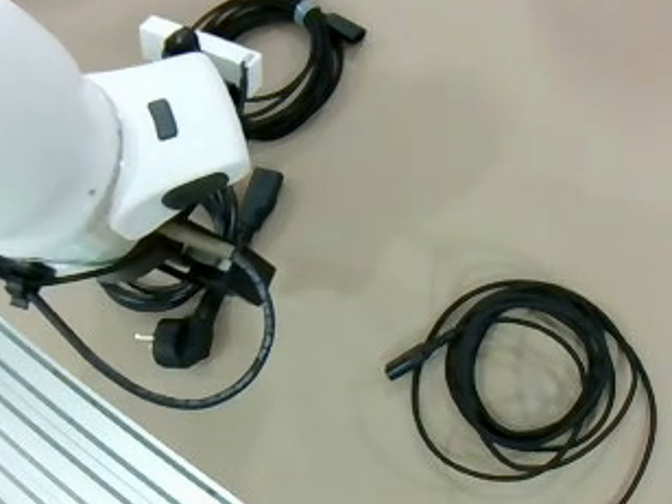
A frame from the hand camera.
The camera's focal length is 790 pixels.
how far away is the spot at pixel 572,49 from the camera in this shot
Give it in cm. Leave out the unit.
58.1
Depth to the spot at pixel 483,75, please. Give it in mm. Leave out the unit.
589
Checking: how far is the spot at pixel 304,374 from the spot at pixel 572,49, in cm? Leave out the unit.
31.9
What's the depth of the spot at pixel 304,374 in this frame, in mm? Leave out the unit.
567
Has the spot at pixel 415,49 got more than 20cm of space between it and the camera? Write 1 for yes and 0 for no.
1
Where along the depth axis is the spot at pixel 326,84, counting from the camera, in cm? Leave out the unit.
59.7
